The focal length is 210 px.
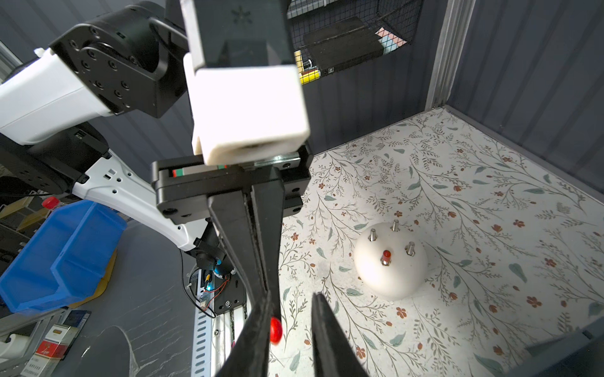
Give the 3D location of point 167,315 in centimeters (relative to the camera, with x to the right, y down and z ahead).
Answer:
(-28.4, 27.7, 47.9)

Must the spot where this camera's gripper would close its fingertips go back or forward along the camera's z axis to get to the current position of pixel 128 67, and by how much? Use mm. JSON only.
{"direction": "forward", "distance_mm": 50}

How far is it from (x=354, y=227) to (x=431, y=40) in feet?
1.725

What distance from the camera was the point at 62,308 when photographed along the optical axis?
543mm

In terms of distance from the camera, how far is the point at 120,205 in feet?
1.049

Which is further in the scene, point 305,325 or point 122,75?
point 305,325

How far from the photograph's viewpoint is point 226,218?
0.387 feet

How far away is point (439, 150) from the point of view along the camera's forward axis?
1.907 ft

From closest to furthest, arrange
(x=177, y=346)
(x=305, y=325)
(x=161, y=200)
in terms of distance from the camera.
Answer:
(x=161, y=200), (x=305, y=325), (x=177, y=346)

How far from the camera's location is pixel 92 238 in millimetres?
534

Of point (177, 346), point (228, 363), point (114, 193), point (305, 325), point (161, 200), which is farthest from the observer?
point (177, 346)

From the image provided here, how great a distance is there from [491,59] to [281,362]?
31.31 inches

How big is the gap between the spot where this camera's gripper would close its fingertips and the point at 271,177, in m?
0.064

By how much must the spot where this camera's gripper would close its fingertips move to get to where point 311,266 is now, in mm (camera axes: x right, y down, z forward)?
(41, 117, 372)

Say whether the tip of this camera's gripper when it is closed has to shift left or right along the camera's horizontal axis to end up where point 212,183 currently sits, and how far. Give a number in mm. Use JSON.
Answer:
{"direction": "left", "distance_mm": 45}

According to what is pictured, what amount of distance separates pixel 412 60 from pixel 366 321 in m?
0.637

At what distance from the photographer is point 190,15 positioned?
6.1 centimetres

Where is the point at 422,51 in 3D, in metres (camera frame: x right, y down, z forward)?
(0.365, -0.350, 0.592)

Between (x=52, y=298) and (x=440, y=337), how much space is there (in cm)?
78.2

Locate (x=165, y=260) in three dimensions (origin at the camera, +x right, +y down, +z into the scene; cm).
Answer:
(-34.7, 19.3, 57.7)

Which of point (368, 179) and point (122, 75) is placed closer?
point (122, 75)

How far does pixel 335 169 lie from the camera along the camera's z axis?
2.084 ft

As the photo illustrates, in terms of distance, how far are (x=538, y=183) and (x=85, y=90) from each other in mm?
760

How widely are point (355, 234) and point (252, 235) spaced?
16.21 inches

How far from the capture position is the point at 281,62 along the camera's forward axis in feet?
0.202

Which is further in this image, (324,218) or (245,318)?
(324,218)

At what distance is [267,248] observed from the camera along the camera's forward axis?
11.9 cm
